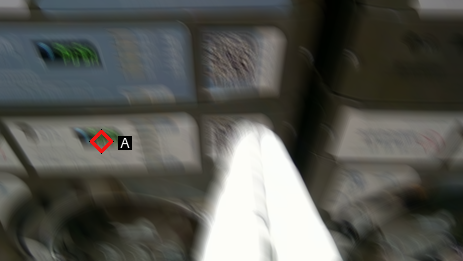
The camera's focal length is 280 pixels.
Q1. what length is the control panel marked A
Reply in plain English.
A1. I make the control panel marked A about 28.2 centimeters.

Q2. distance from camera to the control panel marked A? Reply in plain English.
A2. Its depth is about 44.2 centimeters.

